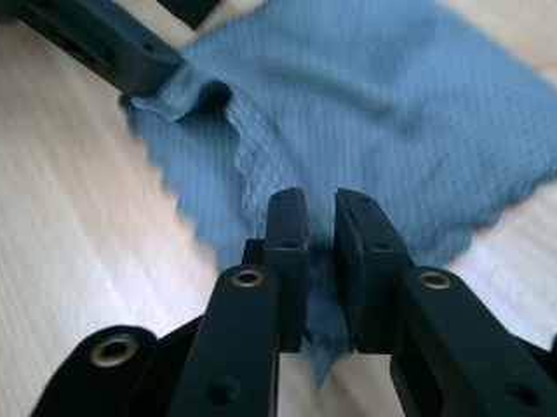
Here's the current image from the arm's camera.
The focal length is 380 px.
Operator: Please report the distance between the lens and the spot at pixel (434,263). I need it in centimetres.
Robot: 10.0 centimetres
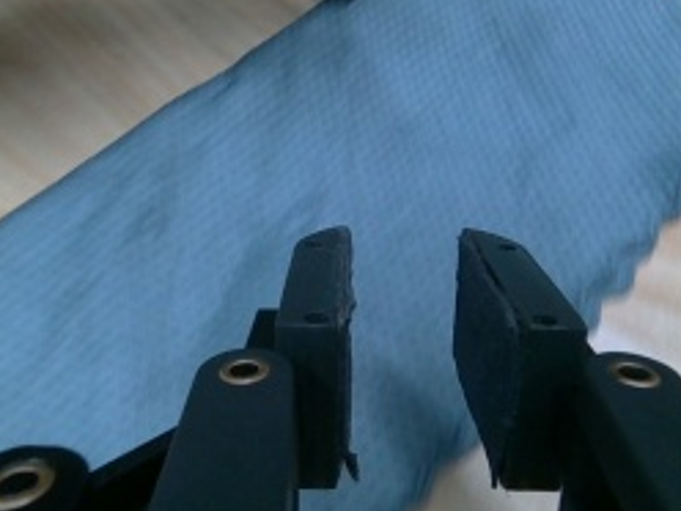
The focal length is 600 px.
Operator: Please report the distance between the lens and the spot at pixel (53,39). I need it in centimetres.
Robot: 20.2 centimetres
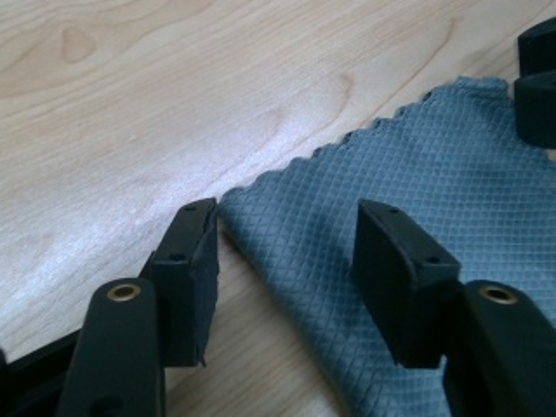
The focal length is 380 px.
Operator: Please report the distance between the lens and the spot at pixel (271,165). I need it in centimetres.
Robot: 12.4 centimetres
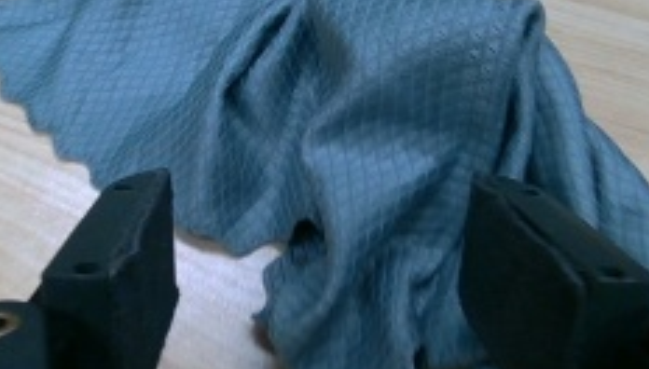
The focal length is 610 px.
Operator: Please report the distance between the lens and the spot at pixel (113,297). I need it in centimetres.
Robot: 6.7 centimetres
